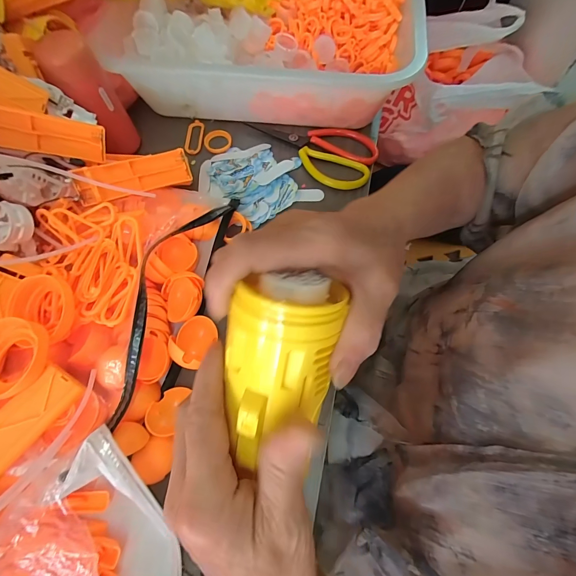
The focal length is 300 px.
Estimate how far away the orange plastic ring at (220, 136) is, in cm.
40.0
